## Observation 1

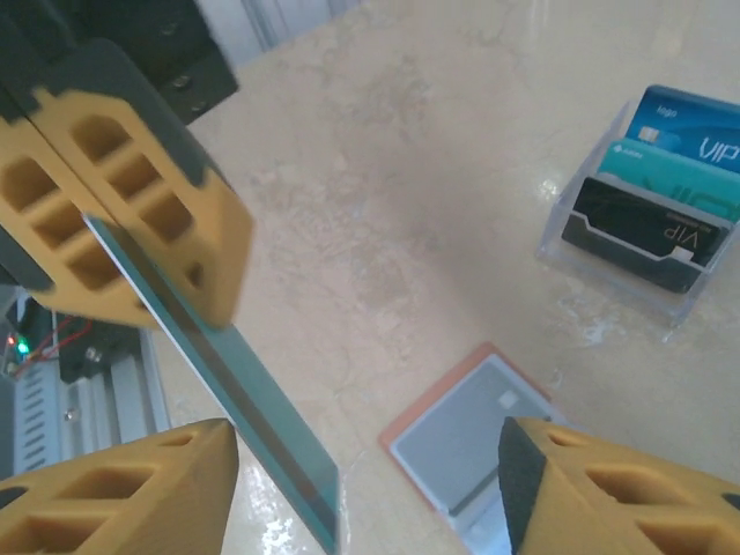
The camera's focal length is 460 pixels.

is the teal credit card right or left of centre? right
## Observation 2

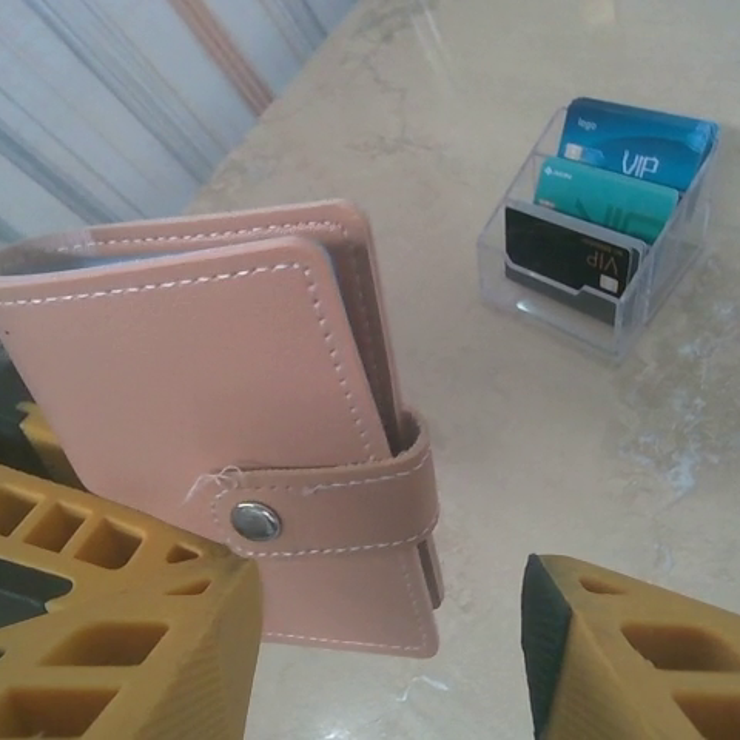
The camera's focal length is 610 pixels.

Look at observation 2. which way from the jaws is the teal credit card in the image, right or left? right
